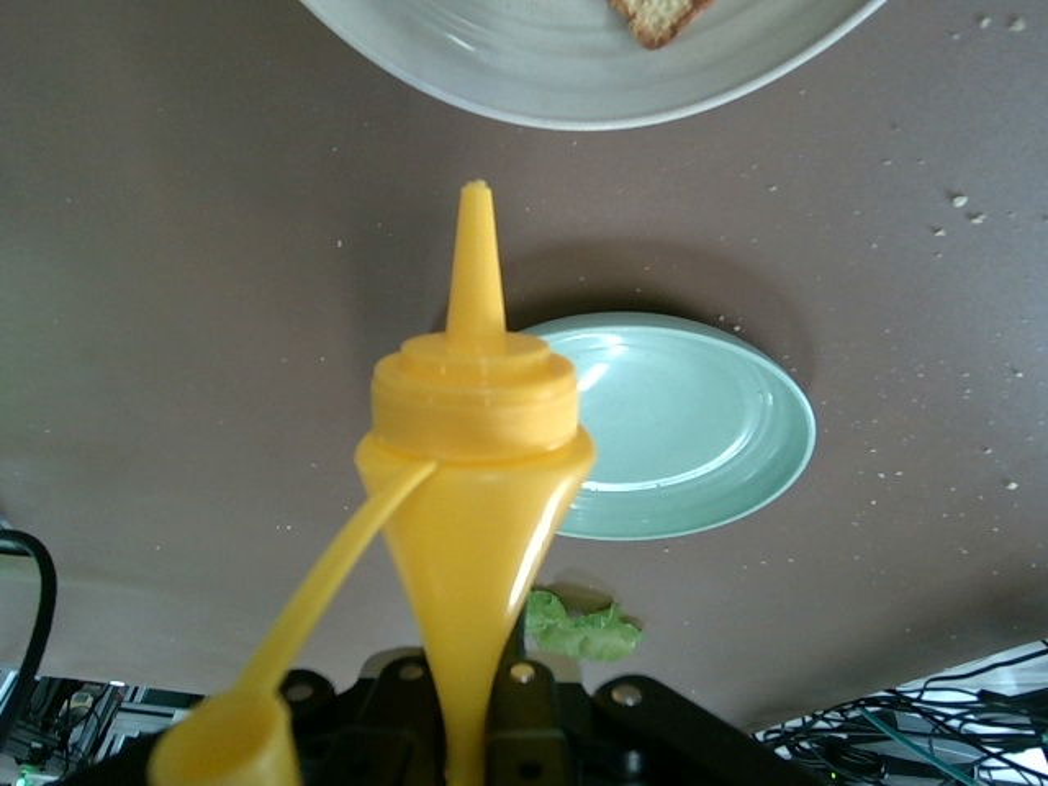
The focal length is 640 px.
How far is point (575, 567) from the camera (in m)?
0.522
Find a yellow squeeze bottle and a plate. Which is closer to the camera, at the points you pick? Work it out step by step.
Yellow squeeze bottle: pixel (475, 397), depth ≈ 10.7 cm
Plate: pixel (700, 426), depth ≈ 34.7 cm
Comparison: 10.7 < 34.7
Closer to the camera: yellow squeeze bottle
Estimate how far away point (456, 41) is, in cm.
18.6
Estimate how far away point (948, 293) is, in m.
0.267
